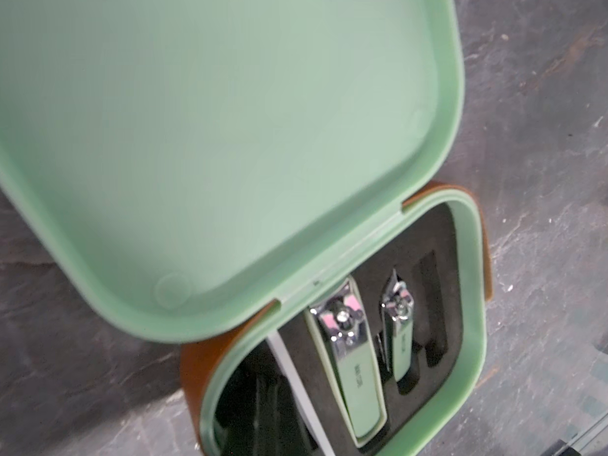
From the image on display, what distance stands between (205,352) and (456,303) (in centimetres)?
10.9

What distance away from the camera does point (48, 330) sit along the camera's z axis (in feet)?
0.23

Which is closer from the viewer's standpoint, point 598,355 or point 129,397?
point 129,397

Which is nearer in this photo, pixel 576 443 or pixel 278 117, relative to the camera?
pixel 278 117

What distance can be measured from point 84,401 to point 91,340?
0.055 ft

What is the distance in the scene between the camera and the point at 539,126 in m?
0.16

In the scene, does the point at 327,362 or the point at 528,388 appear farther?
the point at 528,388

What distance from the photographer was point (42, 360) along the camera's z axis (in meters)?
0.07

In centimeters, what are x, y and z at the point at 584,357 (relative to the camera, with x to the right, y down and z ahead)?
(23.9, 10.4, 32.5)

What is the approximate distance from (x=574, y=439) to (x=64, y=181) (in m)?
0.53

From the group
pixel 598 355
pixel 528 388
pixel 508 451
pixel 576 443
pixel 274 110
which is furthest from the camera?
pixel 576 443

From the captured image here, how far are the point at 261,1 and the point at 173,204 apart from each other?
0.05 meters

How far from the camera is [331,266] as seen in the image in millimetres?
93

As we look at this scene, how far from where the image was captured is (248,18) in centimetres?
7.0

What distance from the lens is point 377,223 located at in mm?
97

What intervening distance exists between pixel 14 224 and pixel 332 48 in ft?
0.27

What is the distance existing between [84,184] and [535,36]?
167mm

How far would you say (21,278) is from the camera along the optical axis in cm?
6.4

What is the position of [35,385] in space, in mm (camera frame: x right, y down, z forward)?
(-64, 35, 72)

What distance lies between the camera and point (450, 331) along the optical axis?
0.499 ft

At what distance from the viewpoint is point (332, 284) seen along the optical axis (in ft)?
0.31

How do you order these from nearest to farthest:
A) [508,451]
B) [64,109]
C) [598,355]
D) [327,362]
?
[64,109] < [327,362] < [508,451] < [598,355]

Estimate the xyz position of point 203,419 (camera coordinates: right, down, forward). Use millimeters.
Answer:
(-26, 45, 83)
